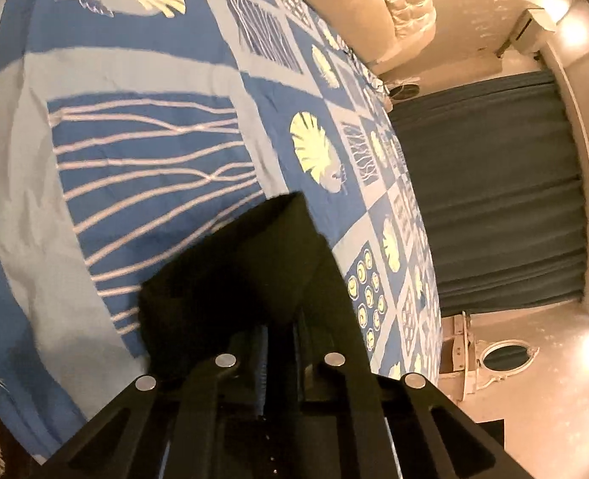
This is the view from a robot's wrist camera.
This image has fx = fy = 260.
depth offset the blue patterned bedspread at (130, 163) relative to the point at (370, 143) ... -0.552 meters
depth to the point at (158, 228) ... 0.133 meters
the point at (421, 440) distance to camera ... 0.043 meters
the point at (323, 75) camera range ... 0.488 meters
